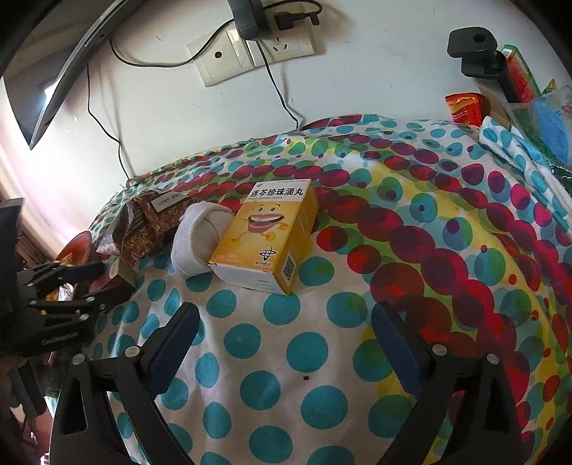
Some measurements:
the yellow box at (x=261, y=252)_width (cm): 5.7
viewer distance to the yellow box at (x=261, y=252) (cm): 13.0
